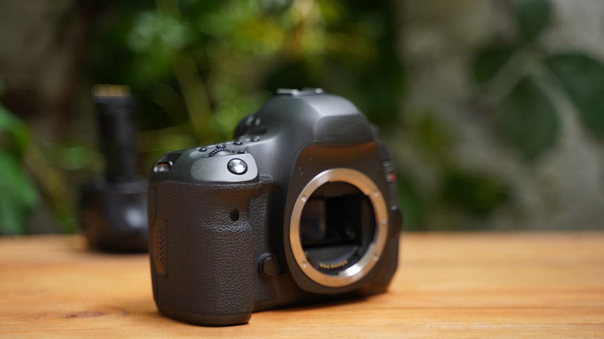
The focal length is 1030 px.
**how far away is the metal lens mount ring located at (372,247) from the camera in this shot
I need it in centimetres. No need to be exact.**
59 cm

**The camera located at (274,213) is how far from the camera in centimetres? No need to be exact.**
56 cm

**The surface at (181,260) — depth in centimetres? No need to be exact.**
54 cm

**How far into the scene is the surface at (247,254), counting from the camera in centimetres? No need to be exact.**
54 cm

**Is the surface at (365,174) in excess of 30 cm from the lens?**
yep

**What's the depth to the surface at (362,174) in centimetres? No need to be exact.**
58 cm

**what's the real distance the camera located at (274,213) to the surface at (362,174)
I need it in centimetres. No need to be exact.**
6 cm

